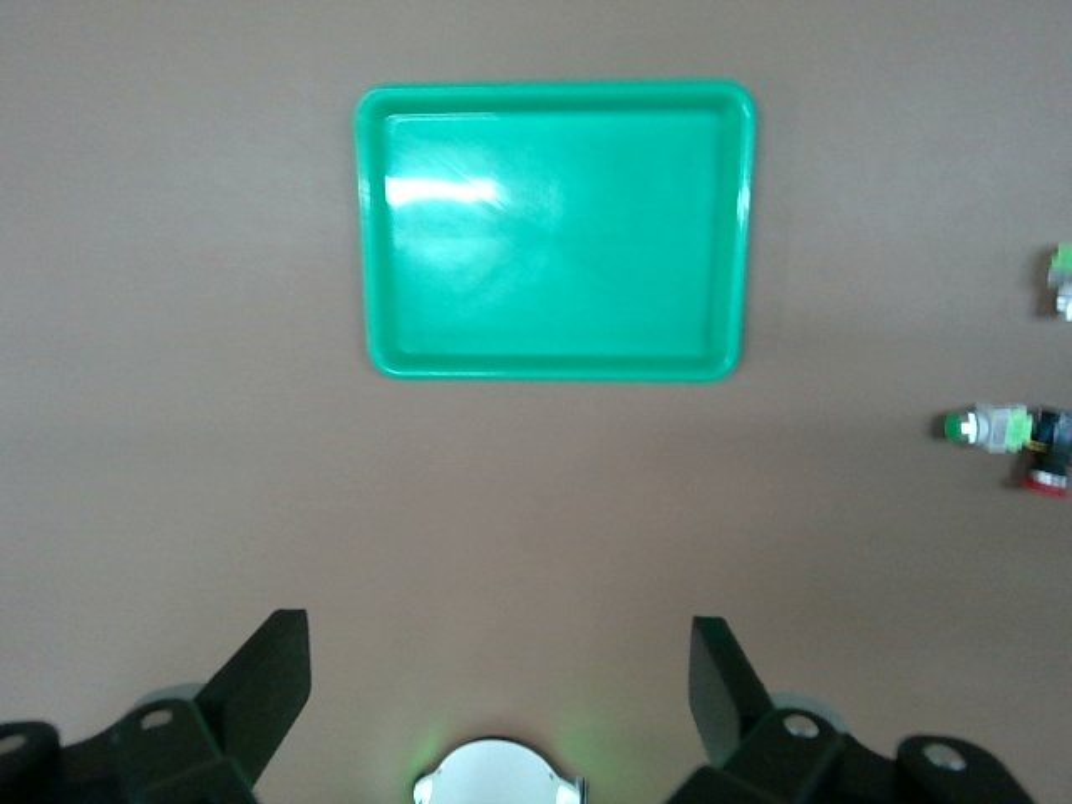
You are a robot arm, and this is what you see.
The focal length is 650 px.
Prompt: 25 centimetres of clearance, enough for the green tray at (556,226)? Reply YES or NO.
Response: NO

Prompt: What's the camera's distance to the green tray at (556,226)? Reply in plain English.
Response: The distance between the lens and the green tray at (556,226) is 58.5 centimetres.

